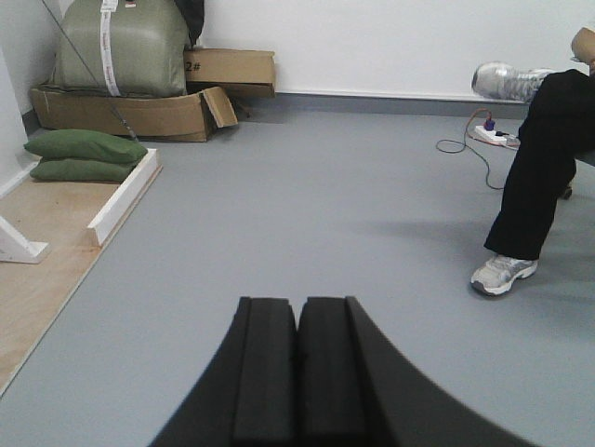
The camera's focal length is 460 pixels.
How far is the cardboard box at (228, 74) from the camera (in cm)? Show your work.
True span ≈ 25.3 cm
Opposite edges: (228, 94), (230, 49)
Span in pixels = sqrt((230 - 228)^2 + (94 - 49)^2) = 45 px
Depth = focal length * true span / span in pixels = 460 * 25.3 / 45 = 258.6 cm
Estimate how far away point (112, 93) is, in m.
2.34
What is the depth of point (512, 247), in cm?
148.9
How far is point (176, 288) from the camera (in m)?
1.51
